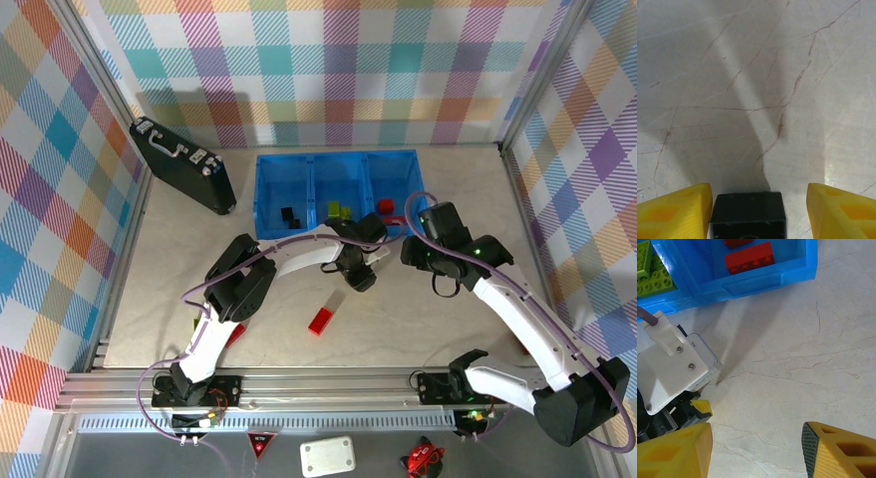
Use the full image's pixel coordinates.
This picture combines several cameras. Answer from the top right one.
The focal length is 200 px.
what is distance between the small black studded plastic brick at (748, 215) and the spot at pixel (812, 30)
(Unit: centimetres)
8.4 centimetres
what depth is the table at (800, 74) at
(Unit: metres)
0.090 metres
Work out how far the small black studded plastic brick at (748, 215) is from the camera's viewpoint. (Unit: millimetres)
79 millimetres
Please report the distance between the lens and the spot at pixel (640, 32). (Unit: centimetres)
8.4 centimetres
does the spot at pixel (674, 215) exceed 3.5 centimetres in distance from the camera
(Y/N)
Y
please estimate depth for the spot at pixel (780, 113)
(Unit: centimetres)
9.4 centimetres
